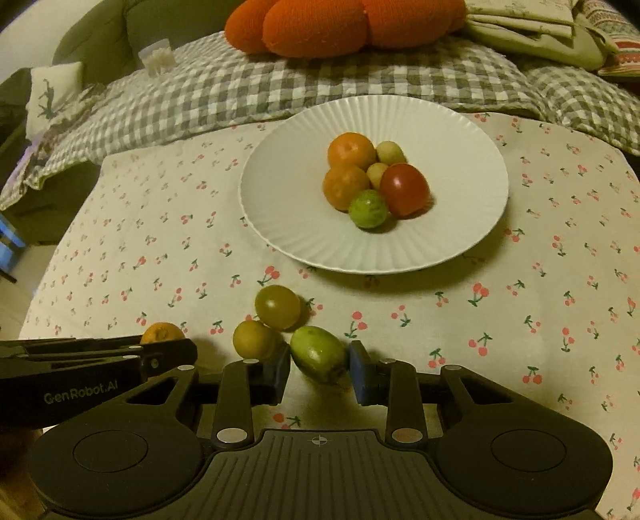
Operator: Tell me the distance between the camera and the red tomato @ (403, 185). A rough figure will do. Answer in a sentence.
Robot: Seen from the camera, the red tomato @ (403, 185) lies at a depth of 20 cm.
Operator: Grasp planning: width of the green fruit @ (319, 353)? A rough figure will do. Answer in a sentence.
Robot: The real-world width of the green fruit @ (319, 353) is close to 3 cm.
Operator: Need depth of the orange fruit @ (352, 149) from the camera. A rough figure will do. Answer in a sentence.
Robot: The orange fruit @ (352, 149) sits 23 cm from the camera.
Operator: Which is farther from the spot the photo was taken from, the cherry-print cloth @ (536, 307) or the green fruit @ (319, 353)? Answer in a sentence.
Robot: Comparing how far the cherry-print cloth @ (536, 307) and the green fruit @ (319, 353) are from the camera, the farther is the cherry-print cloth.
